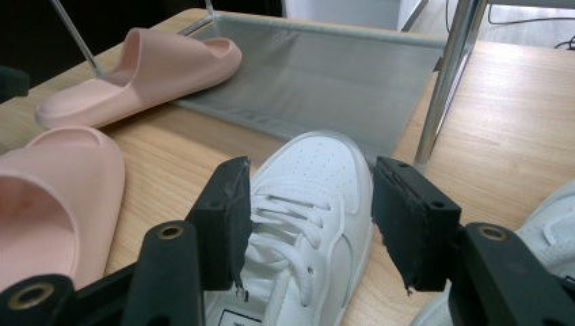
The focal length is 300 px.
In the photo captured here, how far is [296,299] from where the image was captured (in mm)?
113

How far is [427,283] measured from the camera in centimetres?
7.5

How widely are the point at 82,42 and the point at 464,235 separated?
0.525 meters

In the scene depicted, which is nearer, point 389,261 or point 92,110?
point 389,261

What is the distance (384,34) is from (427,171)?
27.4 centimetres

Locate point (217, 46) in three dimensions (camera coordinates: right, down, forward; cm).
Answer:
(-10.1, -16.9, 43.1)

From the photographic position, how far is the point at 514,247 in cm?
6.2

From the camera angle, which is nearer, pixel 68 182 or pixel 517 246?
pixel 517 246

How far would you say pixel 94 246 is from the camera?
0.231 metres

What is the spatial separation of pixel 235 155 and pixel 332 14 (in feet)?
5.571

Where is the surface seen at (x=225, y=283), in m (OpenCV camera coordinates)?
(-0.016, 0.031, 0.076)

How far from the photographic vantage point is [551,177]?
0.247 m

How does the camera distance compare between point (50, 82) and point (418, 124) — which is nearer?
point (418, 124)

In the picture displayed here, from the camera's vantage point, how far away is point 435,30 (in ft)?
5.776

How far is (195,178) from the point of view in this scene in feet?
0.968

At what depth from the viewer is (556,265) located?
115 mm

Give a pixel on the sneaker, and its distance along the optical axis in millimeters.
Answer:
(312, 197), 173 millimeters

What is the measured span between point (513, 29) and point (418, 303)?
6.781 feet
